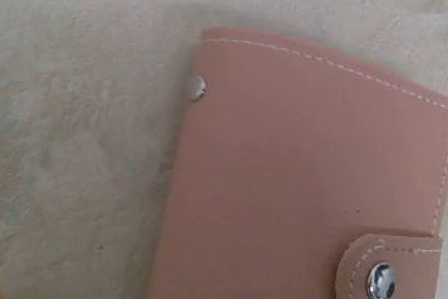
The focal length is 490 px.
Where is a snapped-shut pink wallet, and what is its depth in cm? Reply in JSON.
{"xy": [304, 240], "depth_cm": 11.7}
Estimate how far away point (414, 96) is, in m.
0.133
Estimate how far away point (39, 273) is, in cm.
12.2
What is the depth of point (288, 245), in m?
0.116
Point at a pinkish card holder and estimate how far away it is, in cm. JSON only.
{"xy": [299, 264], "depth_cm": 11.6}
